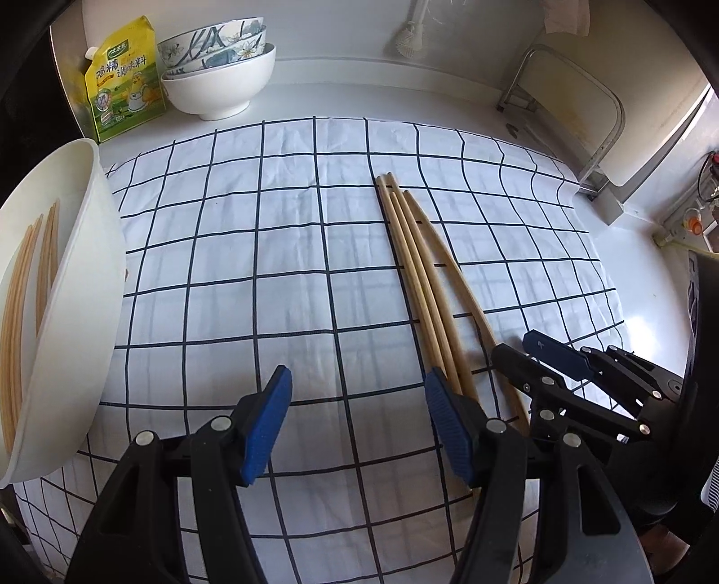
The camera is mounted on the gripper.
Query: how far between point 397,317 and point 221,325
Measure in cm. Digits only.
Result: 10.9
Query: Figure out whether point 293,489 or point 253,241 is nearer the camera.
Result: point 293,489
Query: How much distance separates the camera from point 233,479 (cm)? Digits only.
Result: 6.0
Query: Say how far point 233,479 is from point 531,497. Measure in cm. Digits only.
Result: 19.1
Query: Could you work out the distance between point 293,489 and point 253,241 (cm)? Digits only.
Result: 15.9
Query: Is the separation between point 230,426 and the camera under 10 cm? (yes/no)
Result: Yes
